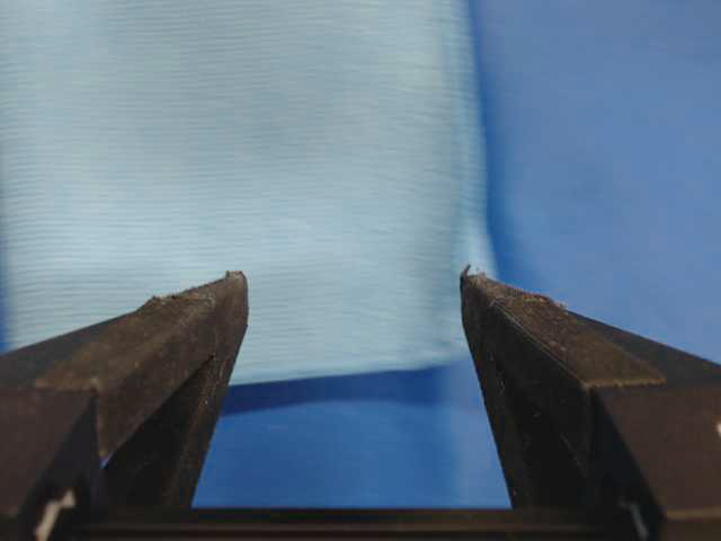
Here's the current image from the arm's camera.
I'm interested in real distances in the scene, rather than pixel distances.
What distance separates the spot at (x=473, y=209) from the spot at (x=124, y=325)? 0.126 meters
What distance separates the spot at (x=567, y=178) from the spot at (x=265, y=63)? 0.095 meters
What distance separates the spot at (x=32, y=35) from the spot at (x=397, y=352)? 0.141 meters
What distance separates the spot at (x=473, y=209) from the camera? 0.207 meters
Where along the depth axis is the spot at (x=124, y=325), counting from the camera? 0.105 meters
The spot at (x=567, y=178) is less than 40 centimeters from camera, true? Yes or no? Yes
